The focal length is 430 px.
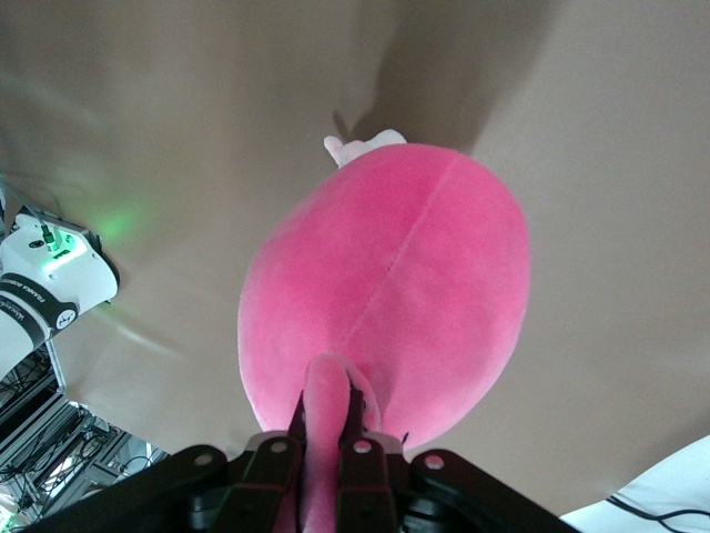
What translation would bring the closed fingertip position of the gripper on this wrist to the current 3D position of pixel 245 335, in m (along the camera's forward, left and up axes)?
(0.028, 0.040, 0.033)

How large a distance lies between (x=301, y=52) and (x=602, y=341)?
483 millimetres

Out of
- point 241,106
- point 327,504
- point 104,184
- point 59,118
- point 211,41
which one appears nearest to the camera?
point 327,504

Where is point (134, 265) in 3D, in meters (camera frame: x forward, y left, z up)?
(0.776, 0.405, 0.010)

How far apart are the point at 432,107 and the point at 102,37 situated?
40.8 centimetres

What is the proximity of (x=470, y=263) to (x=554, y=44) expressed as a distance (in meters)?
0.29

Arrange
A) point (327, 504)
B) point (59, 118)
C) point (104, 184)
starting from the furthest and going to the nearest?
point (104, 184), point (59, 118), point (327, 504)

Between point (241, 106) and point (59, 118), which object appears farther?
point (59, 118)

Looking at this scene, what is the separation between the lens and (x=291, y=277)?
182 millimetres

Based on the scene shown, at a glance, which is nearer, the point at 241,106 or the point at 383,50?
the point at 383,50

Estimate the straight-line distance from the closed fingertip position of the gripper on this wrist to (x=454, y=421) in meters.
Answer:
0.06

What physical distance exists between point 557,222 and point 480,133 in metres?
0.13

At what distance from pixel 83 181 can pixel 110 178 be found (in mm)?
64

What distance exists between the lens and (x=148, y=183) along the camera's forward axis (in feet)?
2.09

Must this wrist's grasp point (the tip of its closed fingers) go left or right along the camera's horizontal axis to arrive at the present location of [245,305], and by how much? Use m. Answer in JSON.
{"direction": "left", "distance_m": 0.042}

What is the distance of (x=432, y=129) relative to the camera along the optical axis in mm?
442

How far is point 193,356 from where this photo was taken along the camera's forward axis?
35.17 inches

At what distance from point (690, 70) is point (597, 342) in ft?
1.03

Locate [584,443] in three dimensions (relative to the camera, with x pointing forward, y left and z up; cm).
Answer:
(64.6, -34.2, -26.1)

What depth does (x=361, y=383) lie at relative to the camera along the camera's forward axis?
0.14 metres

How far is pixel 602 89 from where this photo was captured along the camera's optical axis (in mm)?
370

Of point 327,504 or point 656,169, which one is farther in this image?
point 656,169

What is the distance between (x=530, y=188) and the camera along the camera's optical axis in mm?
444

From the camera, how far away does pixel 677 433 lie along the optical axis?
573 mm

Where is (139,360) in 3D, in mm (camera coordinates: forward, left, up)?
(990, 507, -206)

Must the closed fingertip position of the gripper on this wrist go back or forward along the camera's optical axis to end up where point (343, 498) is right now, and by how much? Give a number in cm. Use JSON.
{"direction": "back", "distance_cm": 7.1}

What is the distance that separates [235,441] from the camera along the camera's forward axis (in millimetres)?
1063
